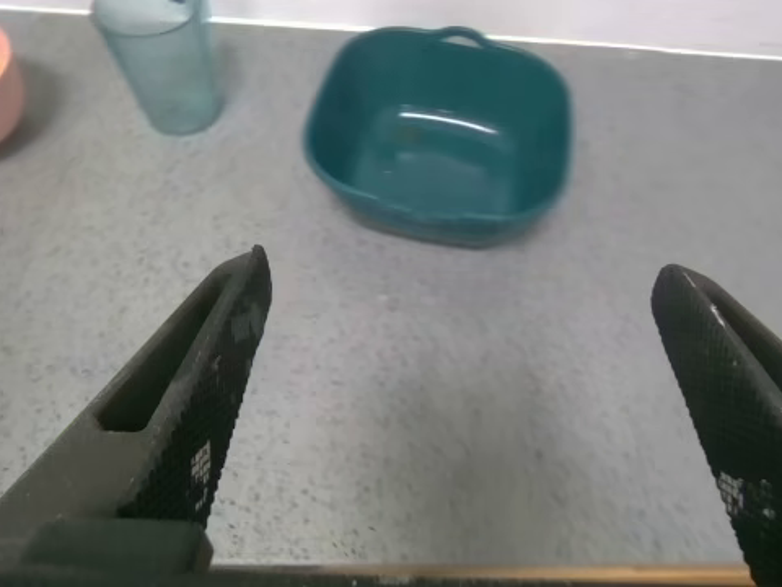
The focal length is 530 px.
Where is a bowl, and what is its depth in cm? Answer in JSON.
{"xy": [437, 131], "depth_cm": 52.8}
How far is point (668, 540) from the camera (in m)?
0.35
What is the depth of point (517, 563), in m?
0.34
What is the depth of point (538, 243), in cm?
47.2
